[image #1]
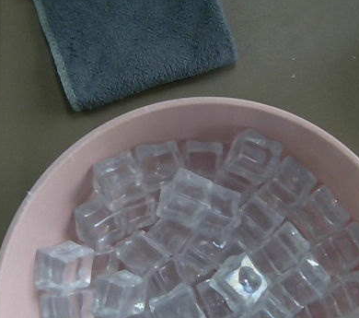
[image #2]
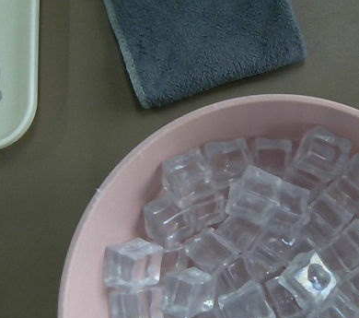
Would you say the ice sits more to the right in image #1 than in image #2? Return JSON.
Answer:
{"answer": "no"}
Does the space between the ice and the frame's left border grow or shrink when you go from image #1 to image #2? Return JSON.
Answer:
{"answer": "grow"}
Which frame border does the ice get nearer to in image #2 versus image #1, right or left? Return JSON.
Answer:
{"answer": "right"}
